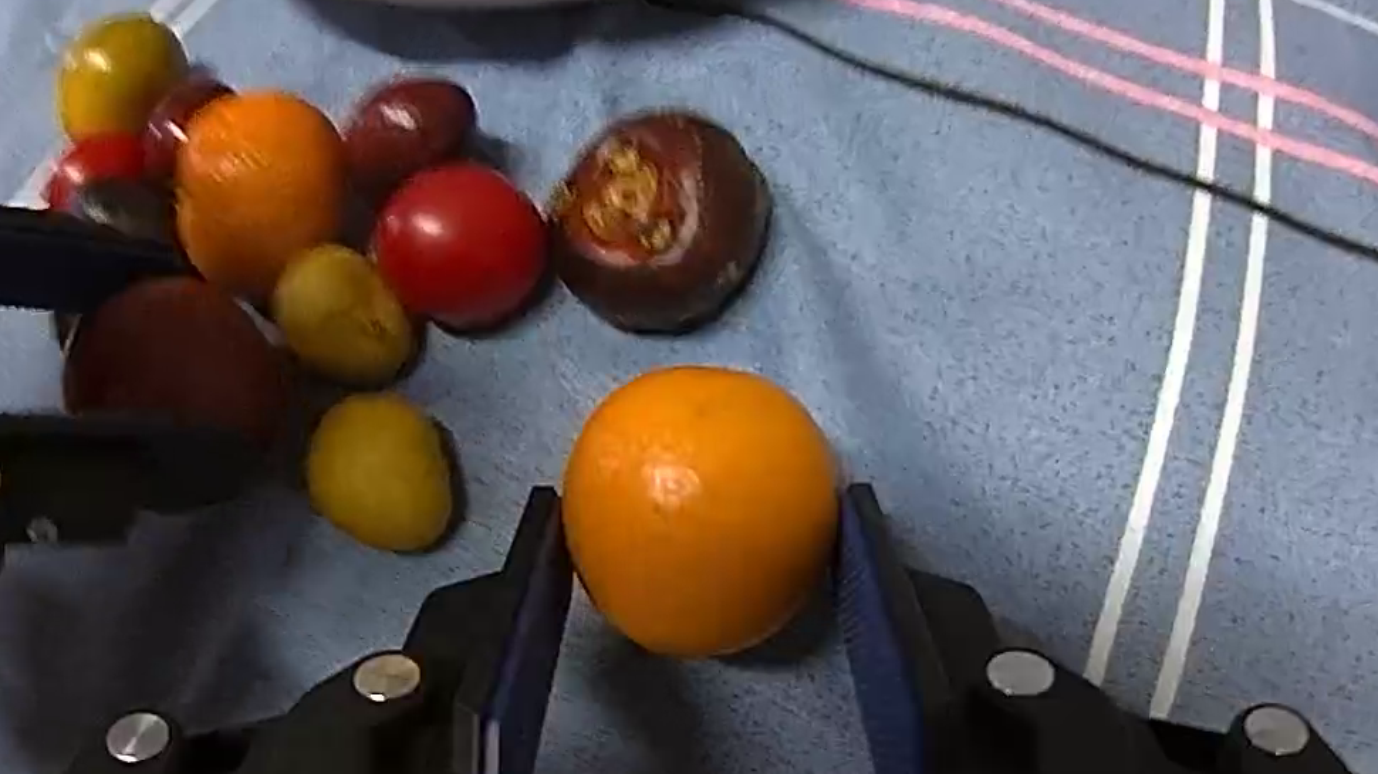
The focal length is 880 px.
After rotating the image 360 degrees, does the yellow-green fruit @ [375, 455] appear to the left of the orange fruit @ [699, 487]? yes
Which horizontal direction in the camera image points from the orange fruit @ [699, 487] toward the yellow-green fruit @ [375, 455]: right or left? left
